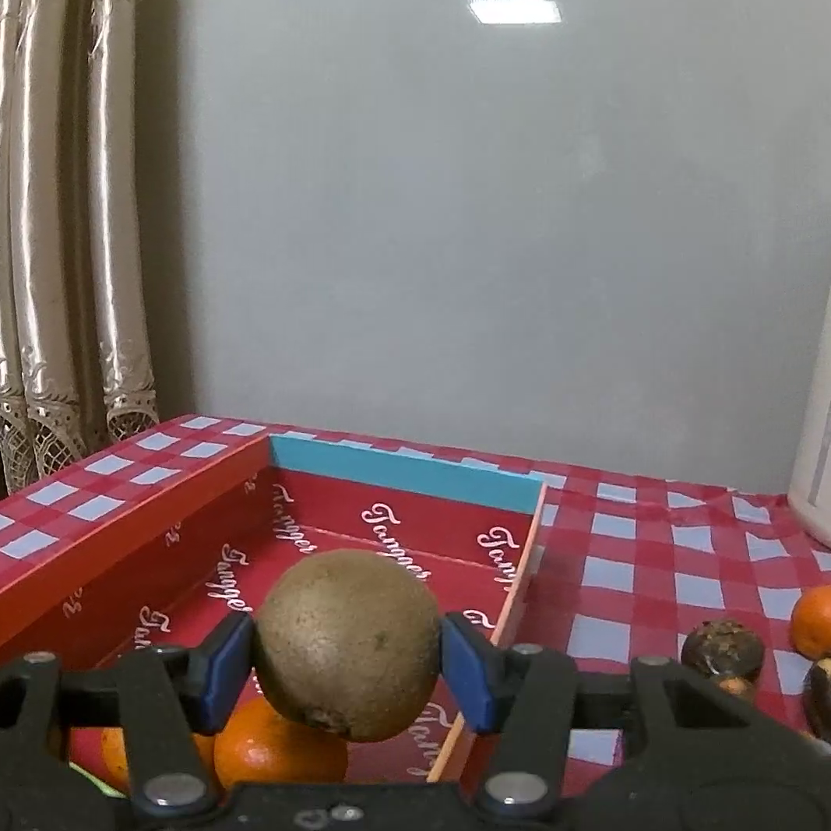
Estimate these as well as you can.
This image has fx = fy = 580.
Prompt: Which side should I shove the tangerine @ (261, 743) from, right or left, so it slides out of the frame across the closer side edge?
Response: Right.

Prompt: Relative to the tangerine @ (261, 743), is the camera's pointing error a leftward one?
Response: No.

